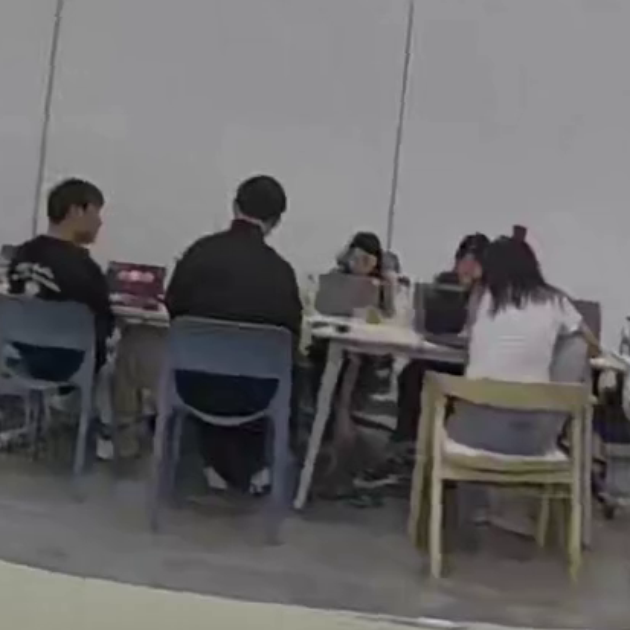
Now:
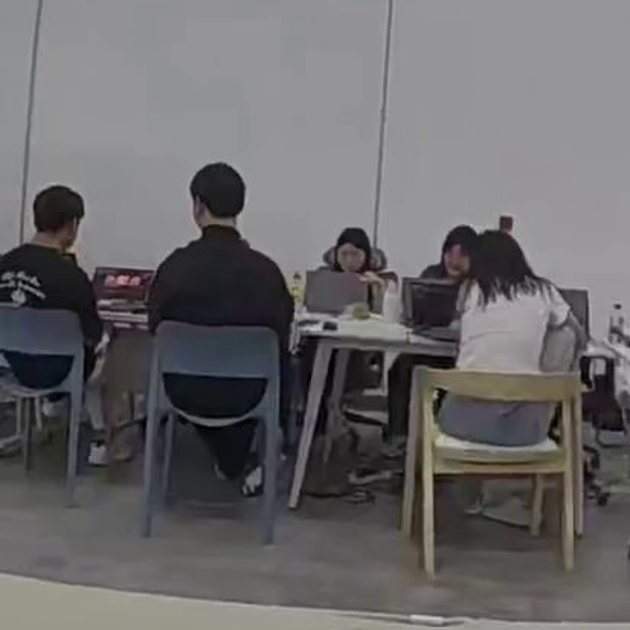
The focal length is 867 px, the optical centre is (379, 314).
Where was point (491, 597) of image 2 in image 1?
[496, 604]
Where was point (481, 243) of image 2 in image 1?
[494, 250]
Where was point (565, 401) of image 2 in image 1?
[574, 412]
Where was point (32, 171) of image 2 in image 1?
[49, 164]
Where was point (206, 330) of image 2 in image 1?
[219, 328]
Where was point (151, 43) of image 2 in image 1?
[172, 40]
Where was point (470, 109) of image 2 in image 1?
[488, 117]
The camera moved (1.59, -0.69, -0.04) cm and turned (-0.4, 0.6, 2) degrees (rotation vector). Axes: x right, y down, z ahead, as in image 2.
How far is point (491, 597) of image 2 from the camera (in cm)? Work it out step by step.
In image 1: (496, 604)
Lens distortion: too large to triangulate
Estimated depth: about 271.3 cm
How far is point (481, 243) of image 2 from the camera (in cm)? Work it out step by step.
In image 1: (494, 250)
Lens distortion: small
Corrected for the turn = (494, 250) rotated by (0.4, -0.6, -2) degrees = (482, 240)
Shift in y = 240 - 243 = -3 px, too small to triangulate
Estimated depth: about 322.5 cm
